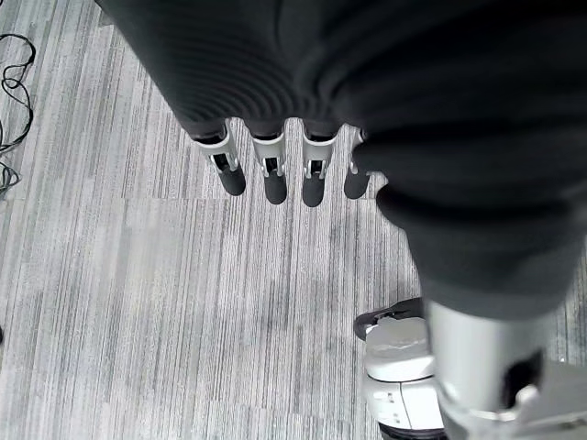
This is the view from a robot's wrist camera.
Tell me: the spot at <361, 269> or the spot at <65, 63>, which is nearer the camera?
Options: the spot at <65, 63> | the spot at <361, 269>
the spot at <361, 269>
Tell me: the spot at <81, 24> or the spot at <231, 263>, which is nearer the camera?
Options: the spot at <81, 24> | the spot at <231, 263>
the spot at <231, 263>
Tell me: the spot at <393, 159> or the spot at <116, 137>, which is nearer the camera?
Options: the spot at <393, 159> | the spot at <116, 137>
the spot at <393, 159>
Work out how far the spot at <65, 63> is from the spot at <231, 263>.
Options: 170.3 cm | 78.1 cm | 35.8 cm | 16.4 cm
78.1 cm
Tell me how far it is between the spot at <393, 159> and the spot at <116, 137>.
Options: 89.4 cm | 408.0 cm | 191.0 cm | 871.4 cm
89.4 cm
